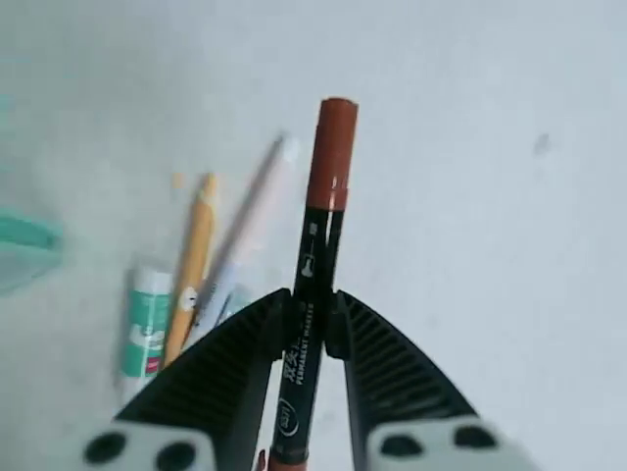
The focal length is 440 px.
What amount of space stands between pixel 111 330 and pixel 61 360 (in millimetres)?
31

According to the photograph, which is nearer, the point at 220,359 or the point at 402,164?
the point at 220,359

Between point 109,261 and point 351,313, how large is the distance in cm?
17.4

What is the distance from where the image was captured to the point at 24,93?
22.6cm

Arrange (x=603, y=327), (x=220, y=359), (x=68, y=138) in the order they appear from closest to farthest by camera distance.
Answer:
(x=220, y=359), (x=68, y=138), (x=603, y=327)

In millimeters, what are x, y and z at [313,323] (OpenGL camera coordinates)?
(-3, -26, -129)

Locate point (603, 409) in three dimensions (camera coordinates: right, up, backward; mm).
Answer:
(198, -123, -312)

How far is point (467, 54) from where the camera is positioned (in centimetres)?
27.0

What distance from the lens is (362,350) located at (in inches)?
4.14

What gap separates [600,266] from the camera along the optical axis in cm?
30.3

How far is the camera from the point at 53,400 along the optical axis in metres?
0.244

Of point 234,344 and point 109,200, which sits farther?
point 109,200

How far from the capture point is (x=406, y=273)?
278 mm

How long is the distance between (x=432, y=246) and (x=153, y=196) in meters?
0.169

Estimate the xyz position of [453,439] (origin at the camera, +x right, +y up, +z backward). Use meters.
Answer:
(0.023, -0.036, -0.078)

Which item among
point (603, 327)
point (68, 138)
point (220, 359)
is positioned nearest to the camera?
point (220, 359)

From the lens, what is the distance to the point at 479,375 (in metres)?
0.293

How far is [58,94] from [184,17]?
7.7 centimetres

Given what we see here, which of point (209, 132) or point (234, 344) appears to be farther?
point (209, 132)

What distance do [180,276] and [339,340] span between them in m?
0.158

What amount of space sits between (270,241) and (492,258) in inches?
5.67

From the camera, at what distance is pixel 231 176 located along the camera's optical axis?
9.89 inches

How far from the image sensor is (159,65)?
23.6cm
